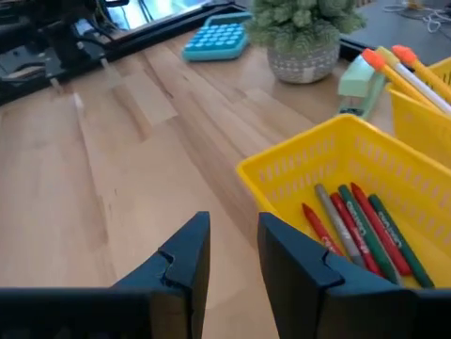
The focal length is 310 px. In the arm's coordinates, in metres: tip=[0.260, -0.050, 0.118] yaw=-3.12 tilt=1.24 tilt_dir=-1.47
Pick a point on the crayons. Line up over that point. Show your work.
Crayons: at (364, 230)
Where the gripper would land: below the image
Gap right in the image ≈ 0.081 m
Gap up in the image ≈ 0.075 m
Image right, in the arm's axes = (cos(yaw), sin(yaw)) = (cos(-3.12), sin(-3.12)) = (-1.000, -0.022)
Image up, in the arm's axes = (-sin(yaw), cos(yaw)) = (0.022, -1.000)
Move = gap right × image right + gap up × image up = 0.081 × (-1.000, -0.022) + 0.075 × (0.022, -1.000) = (-0.079, -0.077) m
New position = tip + move = (0.260, -0.050) + (-0.079, -0.077) = (0.181, -0.127) m
Length of the move = √((-0.079)² + (-0.077)²) = 0.110 m
Lined up already (within 0.02 m)? 0.110 ≥ 0.02, so no
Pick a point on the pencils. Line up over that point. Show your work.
Pencils: at (407, 76)
Where the gripper would land: below the image
Gap right in the image ≈ 0.154 m
Gap up in the image ≈ 0.190 m
Image right, in the arm's axes = (cos(yaw), sin(yaw)) = (cos(-3.12), sin(-3.12)) = (-1.000, -0.022)
Image up, in the arm's axes = (-sin(yaw), cos(yaw)) = (0.022, -1.000)
Move = gap right × image right + gap up × image up = 0.154 × (-1.000, -0.022) + 0.190 × (0.022, -1.000) = (-0.150, -0.193) m
New position = tip + move = (0.260, -0.050) + (-0.150, -0.193) = (0.110, -0.243) m
Length of the move = √((-0.150)² + (-0.193)²) = 0.244 m
Lined up already (within 0.02 m)? 0.244 ≥ 0.02, so no
